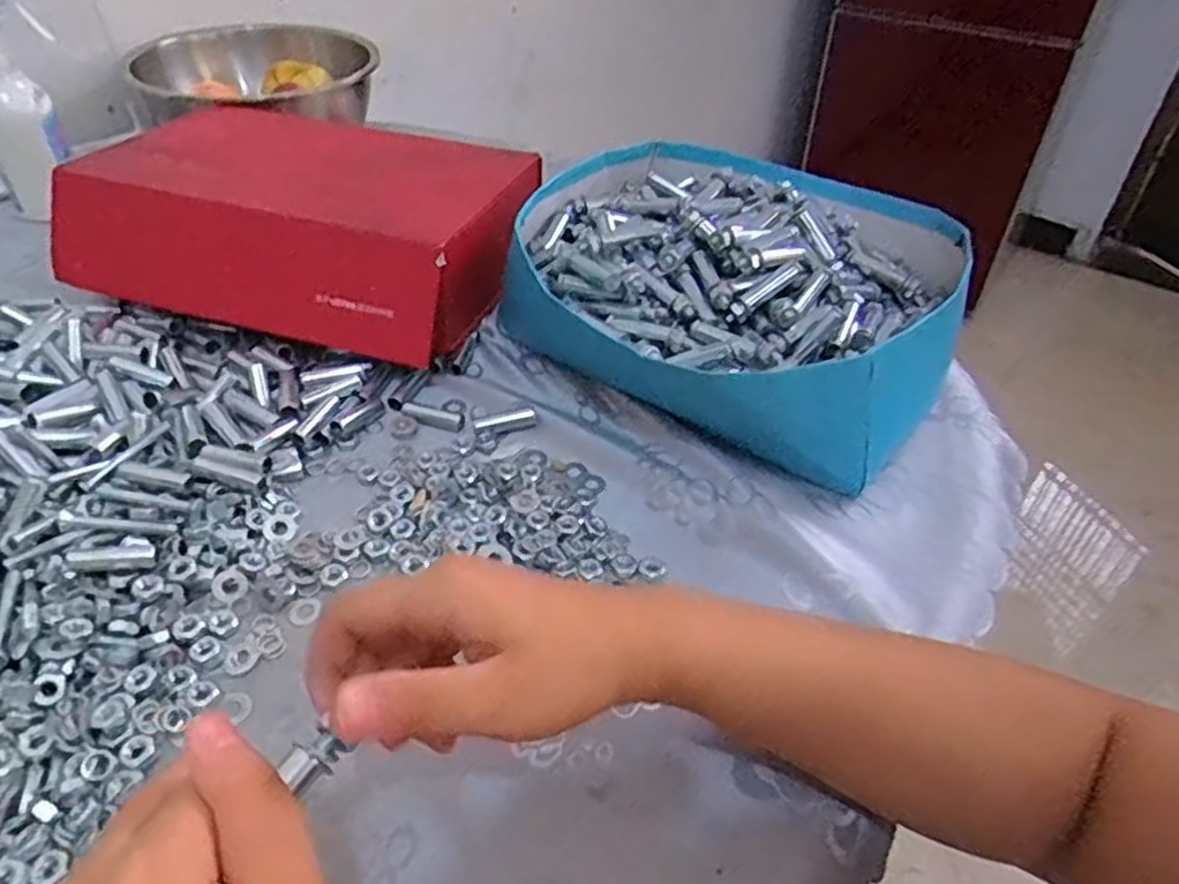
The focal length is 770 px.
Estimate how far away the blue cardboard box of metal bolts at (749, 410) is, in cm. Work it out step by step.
Edge pixels: (510, 241), (953, 363)
True size ≈ 32.2 cm
Apparent size = √((953 − 510)² + (363 − 241)²) = 459 px
Distance from the camera = focal length × true size / apparent size = 770 × 32.2 / 459 = 54.0 cm
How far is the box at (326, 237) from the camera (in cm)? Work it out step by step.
Edge pixels: (52, 191), (505, 265)
True size ≈ 34.4 cm
Apparent size = √((505 − 52)² + (265 − 191)²) = 459 px
Distance from the camera = focal length × true size / apparent size = 770 × 34.4 / 459 = 57.7 cm
